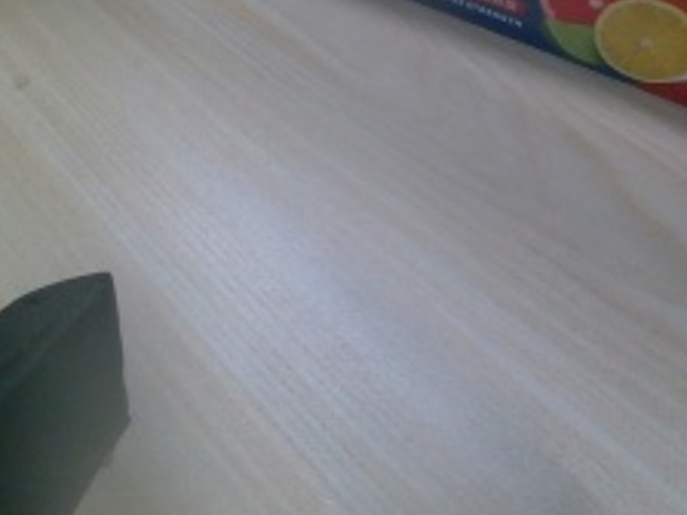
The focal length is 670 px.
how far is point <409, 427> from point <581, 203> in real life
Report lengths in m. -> 0.08
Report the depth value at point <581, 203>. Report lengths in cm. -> 18
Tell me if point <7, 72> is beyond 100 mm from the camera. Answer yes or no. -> Yes
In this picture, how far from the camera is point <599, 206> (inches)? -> 7
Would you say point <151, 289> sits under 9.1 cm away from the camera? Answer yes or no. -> No
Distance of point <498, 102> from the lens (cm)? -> 20
